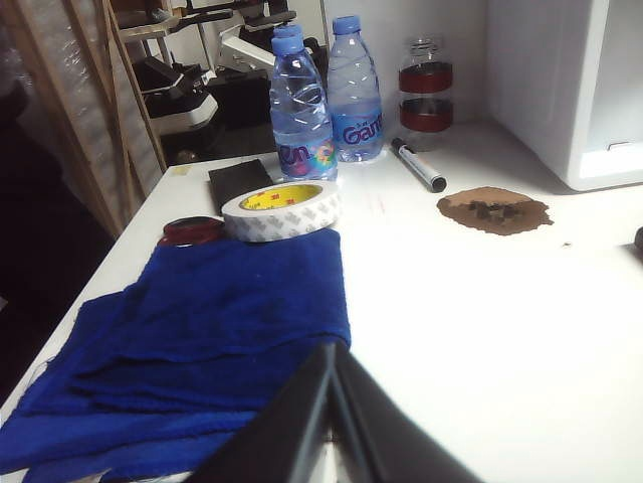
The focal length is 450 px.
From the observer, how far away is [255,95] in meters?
3.349

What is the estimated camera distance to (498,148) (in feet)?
1.814

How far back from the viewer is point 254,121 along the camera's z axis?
3438 mm

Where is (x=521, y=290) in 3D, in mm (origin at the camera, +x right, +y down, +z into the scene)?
(140, 35, 334)

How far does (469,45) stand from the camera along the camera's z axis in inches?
23.68

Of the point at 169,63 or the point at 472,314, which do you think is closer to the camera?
the point at 472,314

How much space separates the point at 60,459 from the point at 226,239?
21.3 cm

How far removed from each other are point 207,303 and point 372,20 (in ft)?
1.387

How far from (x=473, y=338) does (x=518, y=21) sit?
0.382m

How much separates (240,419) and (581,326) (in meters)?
0.225

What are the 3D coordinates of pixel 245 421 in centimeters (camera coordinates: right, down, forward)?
(-5.1, 10.7, 27.6)

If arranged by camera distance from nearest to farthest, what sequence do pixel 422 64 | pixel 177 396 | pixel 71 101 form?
1. pixel 177 396
2. pixel 422 64
3. pixel 71 101

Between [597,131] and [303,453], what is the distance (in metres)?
0.474

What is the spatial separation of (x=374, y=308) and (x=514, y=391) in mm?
113

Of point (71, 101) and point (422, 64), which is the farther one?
point (71, 101)

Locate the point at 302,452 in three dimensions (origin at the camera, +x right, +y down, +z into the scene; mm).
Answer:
(-4, 34, 73)

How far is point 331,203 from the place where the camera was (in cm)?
42.4

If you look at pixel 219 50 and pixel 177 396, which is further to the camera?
pixel 219 50

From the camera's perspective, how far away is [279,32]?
0.463m

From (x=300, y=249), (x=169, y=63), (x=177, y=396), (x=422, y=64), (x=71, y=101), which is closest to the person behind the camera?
(x=177, y=396)

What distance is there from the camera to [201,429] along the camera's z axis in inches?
10.94

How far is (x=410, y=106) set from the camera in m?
0.577

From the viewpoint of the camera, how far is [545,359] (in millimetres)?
284
